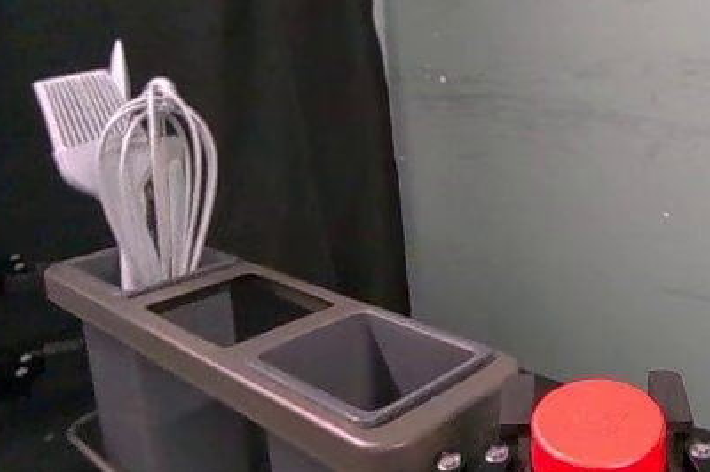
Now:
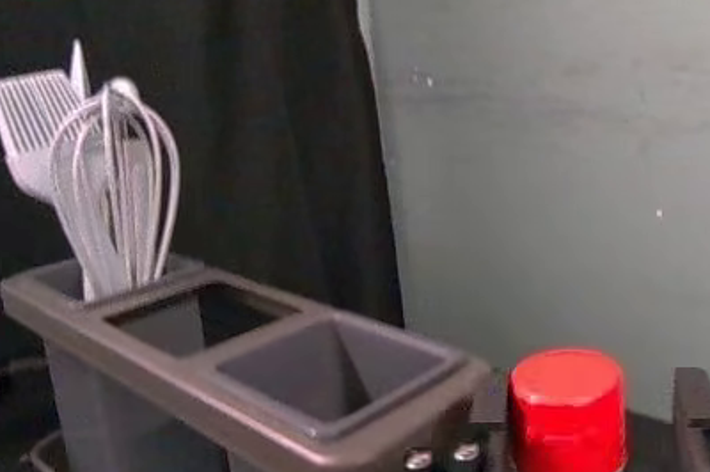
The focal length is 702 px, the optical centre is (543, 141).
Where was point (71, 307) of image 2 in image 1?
[116, 296]
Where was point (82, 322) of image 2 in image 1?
[126, 309]
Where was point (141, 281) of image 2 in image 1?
[177, 271]
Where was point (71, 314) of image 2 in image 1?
[116, 302]
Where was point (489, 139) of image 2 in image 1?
[499, 137]
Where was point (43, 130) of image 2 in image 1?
[88, 126]
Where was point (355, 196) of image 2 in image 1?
[366, 190]
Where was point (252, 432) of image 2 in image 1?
[297, 416]
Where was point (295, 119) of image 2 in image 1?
[309, 113]
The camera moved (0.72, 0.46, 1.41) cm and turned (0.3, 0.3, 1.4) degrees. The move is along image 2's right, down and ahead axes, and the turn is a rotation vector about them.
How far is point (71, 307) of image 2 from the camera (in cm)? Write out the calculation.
Match in image 1: (116, 296)
Lens distortion: small
With the camera's turn undone = (116, 296) rotated by (-0.3, -0.3, -1.4) degrees = (114, 311)
Disparity in x = 114 - 71 = 43 px
Pixels from centre = 114 - 543 = -429 px
Depth = (focal length * move right - pixels from centre * move ahead) / disparity = (702 * 0.72 - (-429) * 1.41) / 43 = (505.44 - (-604.89)) / 43 = 1110.33 / 43 = 25.8 cm
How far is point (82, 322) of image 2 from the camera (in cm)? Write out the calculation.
Match in image 1: (126, 309)
Lens distortion: small
With the camera's turn undone = (126, 309) rotated by (-0.3, -0.3, -1.4) degrees = (125, 324)
Disparity in x = 125 - 82 = 43 px
Pixels from centre = 125 - 543 = -418 px
Depth = (focal length * move right - pixels from centre * move ahead) / disparity = (702 * 0.72 - (-418) * 1.41) / 43 = (505.44 - (-589.38)) / 43 = 1094.82 / 43 = 25.5 cm
